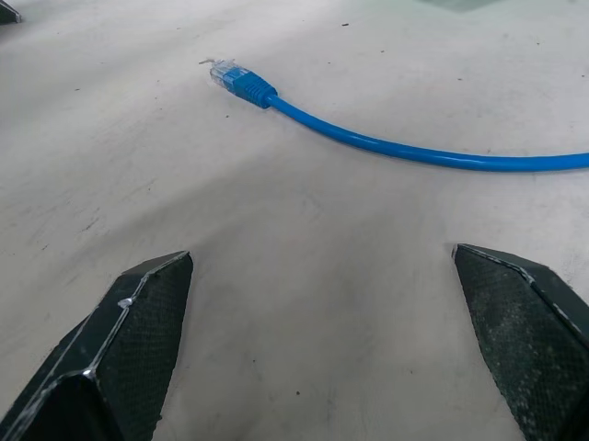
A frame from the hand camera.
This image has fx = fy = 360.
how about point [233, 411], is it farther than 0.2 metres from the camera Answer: no
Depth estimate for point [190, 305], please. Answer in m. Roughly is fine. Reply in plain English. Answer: Point [190, 305] sits 0.10 metres from the camera.
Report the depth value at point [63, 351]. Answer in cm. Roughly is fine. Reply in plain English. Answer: In camera coordinates, point [63, 351] has a depth of 6 centimetres.
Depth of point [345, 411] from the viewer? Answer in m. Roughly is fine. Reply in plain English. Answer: Point [345, 411] sits 0.09 metres from the camera.
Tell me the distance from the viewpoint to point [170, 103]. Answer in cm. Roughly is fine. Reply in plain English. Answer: The estimated depth of point [170, 103] from the camera is 17 centimetres.
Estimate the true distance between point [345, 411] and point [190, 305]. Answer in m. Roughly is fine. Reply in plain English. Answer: Taking depth into account, point [345, 411] and point [190, 305] are 0.05 metres apart.
